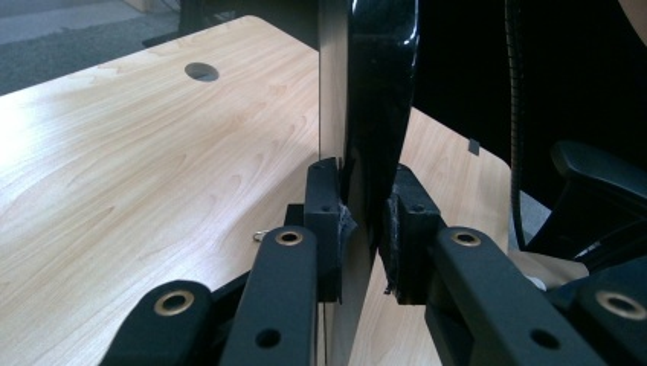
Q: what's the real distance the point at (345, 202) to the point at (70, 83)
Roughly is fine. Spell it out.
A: Eighteen inches
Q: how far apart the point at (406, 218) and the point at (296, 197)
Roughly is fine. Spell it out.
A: Thirteen inches
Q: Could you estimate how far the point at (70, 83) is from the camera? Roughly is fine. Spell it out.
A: Sixteen inches
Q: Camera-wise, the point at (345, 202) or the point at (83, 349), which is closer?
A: The point at (345, 202)
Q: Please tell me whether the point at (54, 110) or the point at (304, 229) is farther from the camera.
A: The point at (54, 110)
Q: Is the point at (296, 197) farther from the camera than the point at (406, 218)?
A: Yes
